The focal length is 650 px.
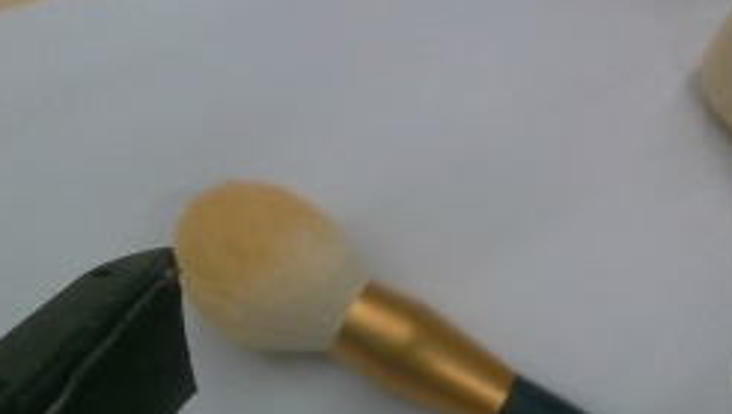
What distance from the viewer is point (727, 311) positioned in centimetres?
19.0

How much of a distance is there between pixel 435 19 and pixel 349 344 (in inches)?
5.16

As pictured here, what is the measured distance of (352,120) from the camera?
0.22m

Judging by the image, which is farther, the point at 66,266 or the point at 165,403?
the point at 66,266

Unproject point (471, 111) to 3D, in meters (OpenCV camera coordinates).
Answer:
(0.036, -0.032, 0.220)

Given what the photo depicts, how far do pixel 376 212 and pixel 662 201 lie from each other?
9.4 centimetres

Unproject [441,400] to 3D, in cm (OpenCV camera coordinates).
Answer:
(2.0, 4.9, 16.2)

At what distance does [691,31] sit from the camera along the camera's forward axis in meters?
0.24

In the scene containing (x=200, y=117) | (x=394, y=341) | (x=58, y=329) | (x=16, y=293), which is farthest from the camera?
(x=200, y=117)

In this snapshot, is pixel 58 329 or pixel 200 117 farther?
pixel 200 117

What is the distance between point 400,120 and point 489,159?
0.107 feet

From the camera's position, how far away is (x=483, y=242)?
0.20 meters

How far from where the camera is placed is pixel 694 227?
202mm

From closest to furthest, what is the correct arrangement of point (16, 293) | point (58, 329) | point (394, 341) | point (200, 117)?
point (58, 329), point (394, 341), point (16, 293), point (200, 117)

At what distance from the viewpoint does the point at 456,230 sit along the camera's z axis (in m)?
0.20

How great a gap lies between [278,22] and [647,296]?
15.6cm

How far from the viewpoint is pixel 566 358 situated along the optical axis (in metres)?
0.18

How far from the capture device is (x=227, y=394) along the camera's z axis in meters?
0.18

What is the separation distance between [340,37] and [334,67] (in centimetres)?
1.3

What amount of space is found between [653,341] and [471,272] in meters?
0.06

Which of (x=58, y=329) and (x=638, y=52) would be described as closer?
(x=58, y=329)

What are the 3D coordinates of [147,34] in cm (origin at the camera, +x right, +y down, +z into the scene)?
(-7.6, -6.0, 23.2)

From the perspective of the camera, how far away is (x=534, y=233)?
0.20 meters
